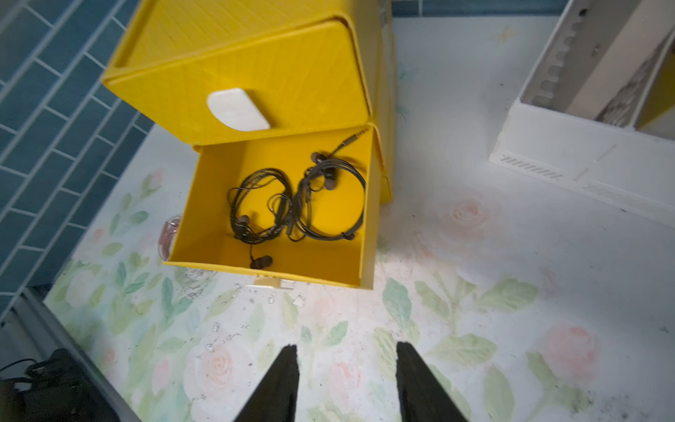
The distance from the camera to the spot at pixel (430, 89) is 353 millimeters.
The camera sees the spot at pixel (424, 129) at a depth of 336 millimeters.
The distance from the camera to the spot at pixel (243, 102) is 161 millimeters.
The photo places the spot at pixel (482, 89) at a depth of 329 millimeters.
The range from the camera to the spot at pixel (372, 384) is 257 millimeters.
